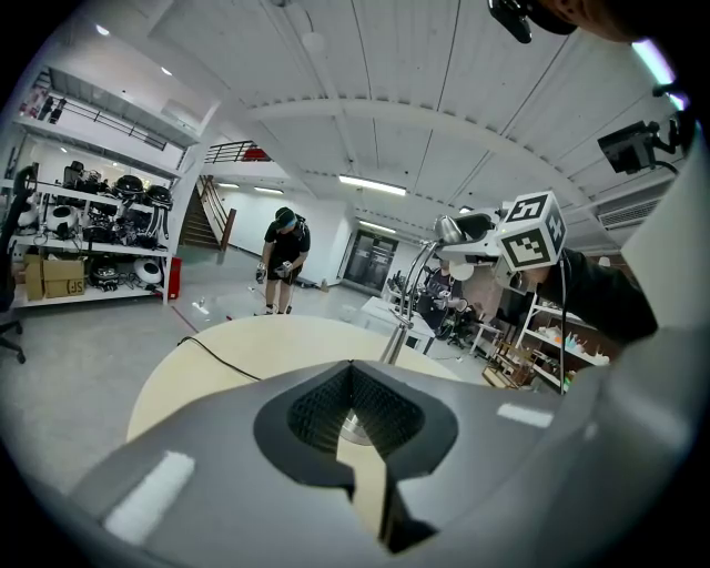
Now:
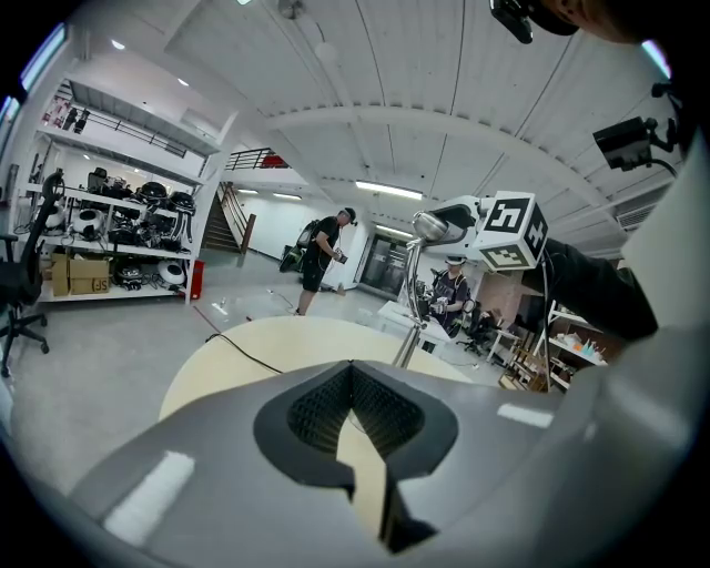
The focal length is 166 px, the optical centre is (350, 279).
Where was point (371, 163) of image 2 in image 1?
[355, 158]
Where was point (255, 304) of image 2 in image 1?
[236, 303]
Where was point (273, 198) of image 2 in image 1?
[254, 192]
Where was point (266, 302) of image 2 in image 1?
[248, 300]
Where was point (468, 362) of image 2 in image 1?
[452, 355]
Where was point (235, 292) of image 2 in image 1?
[215, 290]
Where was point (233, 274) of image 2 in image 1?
[213, 272]
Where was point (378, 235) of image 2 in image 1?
[361, 231]
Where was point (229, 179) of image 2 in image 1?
[209, 172]
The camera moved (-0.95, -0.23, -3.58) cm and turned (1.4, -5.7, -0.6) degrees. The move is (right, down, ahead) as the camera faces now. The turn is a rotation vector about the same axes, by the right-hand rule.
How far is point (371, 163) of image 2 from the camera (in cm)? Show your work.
Same point in image 1: (355, 158)
Lens distortion: too large to triangulate
Depth: about 257.8 cm
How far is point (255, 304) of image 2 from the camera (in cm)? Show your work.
Same point in image 1: (236, 303)
Lens distortion: too large to triangulate
Depth: about 246.4 cm
